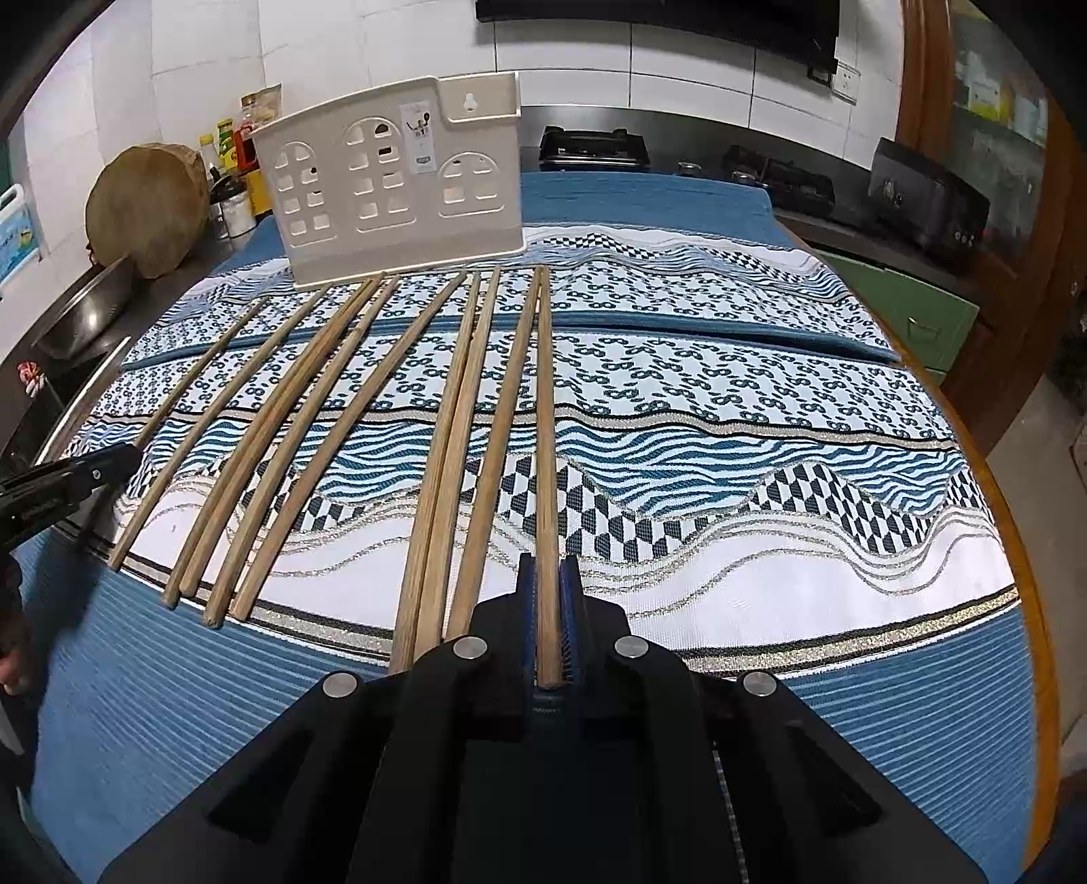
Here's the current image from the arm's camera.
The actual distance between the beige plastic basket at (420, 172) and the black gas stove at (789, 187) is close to 807 millimetres.
